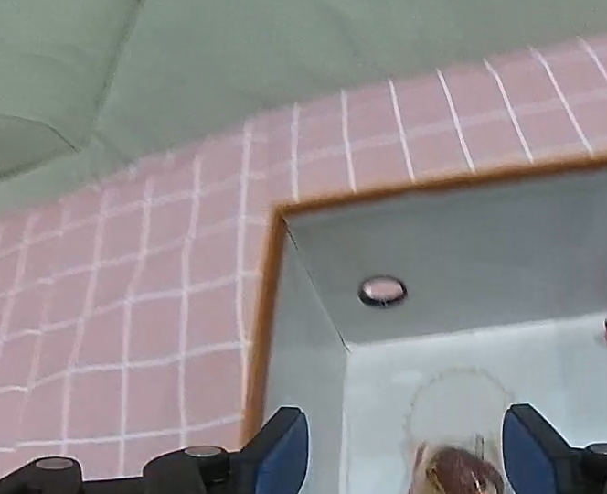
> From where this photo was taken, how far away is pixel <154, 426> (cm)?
Maybe 36.6 cm.
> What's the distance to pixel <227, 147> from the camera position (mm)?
It's roughly 513 mm from the lens.
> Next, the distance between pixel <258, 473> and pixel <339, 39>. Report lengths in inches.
approx 20.3 in
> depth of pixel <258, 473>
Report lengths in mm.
Somewhere near 104 mm.
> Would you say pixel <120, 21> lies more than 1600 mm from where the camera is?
No.
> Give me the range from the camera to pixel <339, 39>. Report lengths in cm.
Roughly 57.0 cm.
